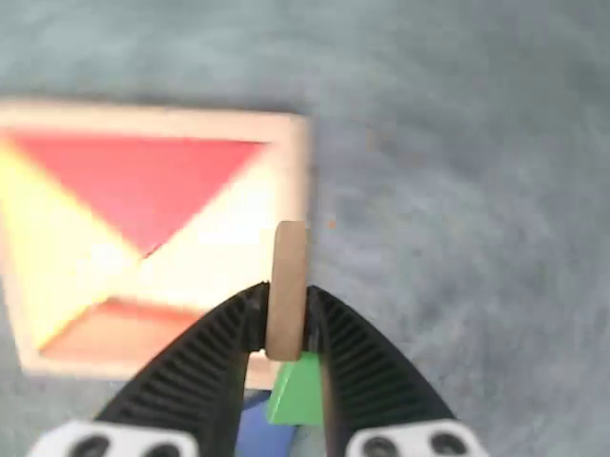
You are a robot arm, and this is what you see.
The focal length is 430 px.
Estimate how far the spot at pixel (468, 51) lies from the tray located at (192, 120) in the physical scene. Roughly is fine. Use a full sentence.
=> A straight line from the tray located at (192, 120) to the spot at pixel (468, 51) would be 0.10 m long.
Distance between the spot at pixel (208, 120) and the spot at pixel (261, 229) please
Roughly is fine. Use a full sentence.
=> Measured in 3D, the distance from the spot at pixel (208, 120) to the spot at pixel (261, 229) is 0.05 m.
How far is the tray located at (192, 120) from me, looking through this camera? Roughly is fine. Use a full sentence.
=> The image puts the tray located at (192, 120) at a depth of 0.16 m.
Let me know the depth of the spot at pixel (261, 229). Roughly is fine. Use a full sentence.
=> The spot at pixel (261, 229) has a depth from the camera of 0.18 m.
